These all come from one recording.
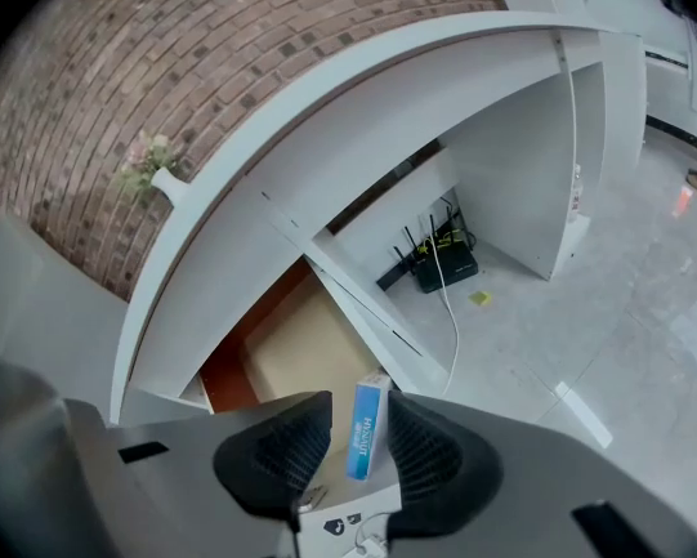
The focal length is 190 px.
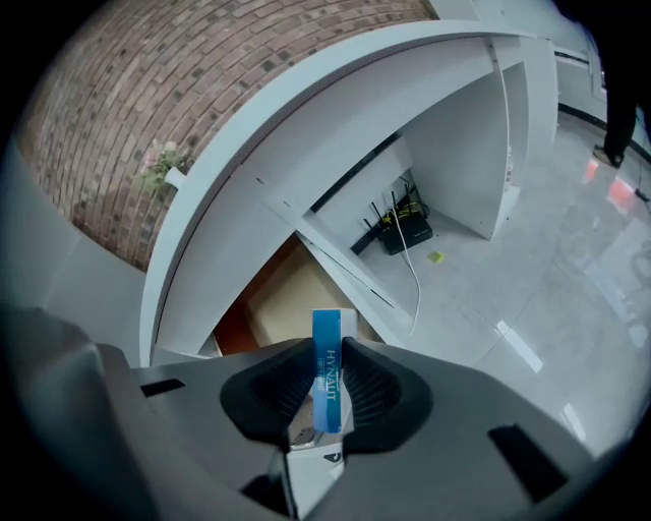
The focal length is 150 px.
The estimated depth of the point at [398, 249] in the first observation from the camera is 90.9 cm.
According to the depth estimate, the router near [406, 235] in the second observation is 81.2 cm from the camera.
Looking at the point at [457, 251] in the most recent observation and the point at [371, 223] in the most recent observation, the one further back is the point at [371, 223] in the most recent observation.
